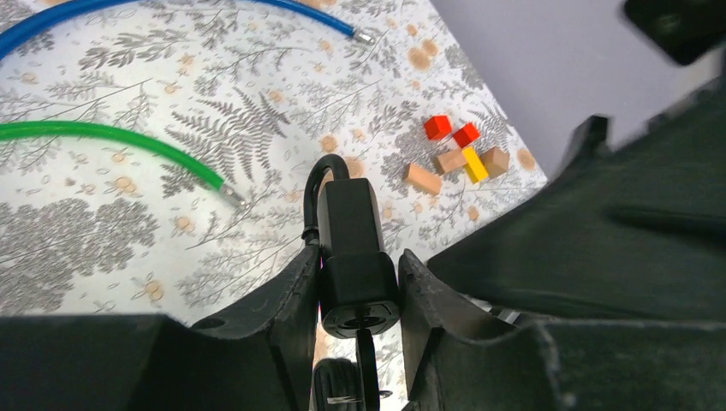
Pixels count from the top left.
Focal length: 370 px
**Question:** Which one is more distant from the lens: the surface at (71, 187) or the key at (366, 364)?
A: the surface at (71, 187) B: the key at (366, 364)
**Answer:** A

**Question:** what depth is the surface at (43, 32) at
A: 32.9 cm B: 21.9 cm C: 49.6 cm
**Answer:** A

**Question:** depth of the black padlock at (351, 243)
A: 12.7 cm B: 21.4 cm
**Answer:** A

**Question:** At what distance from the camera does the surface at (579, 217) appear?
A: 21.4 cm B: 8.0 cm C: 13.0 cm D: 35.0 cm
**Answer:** B

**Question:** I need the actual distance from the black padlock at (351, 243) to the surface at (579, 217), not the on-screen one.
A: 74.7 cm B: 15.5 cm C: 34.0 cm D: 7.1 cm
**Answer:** D

